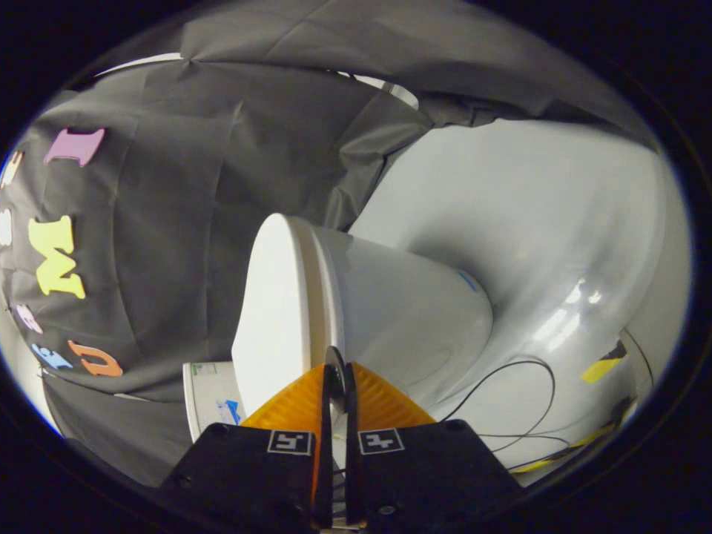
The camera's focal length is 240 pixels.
The depth of the pale floor near [526, 208] is 328 millimetres.
The depth of pixel [239, 106] is 522 millimetres.
The depth of pixel [163, 141] is 475 millimetres.
The depth of pixel [203, 333] is 958 millimetres.
The depth of pixel [305, 106] is 608 millimetres.
The depth of pixel [225, 363] is 506 millimetres.
